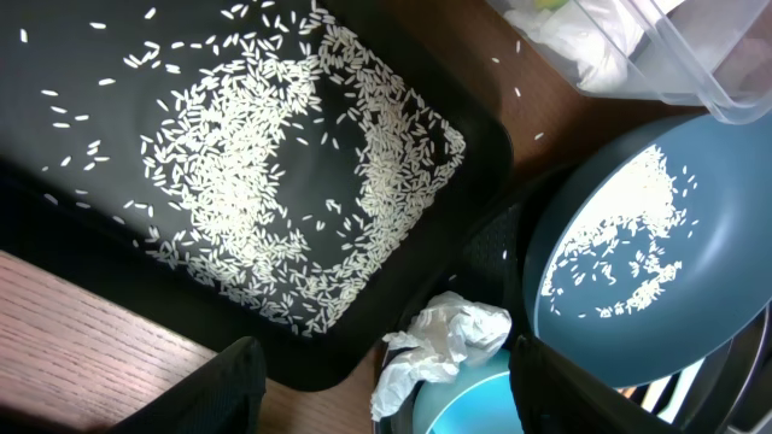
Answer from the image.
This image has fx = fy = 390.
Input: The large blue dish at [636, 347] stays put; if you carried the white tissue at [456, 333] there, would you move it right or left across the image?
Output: right
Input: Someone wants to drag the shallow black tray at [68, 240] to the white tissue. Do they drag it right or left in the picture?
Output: right
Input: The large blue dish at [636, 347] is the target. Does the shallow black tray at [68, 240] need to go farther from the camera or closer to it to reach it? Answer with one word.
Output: farther
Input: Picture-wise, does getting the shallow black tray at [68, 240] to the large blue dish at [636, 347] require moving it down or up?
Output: down
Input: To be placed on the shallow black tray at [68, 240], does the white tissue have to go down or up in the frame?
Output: up
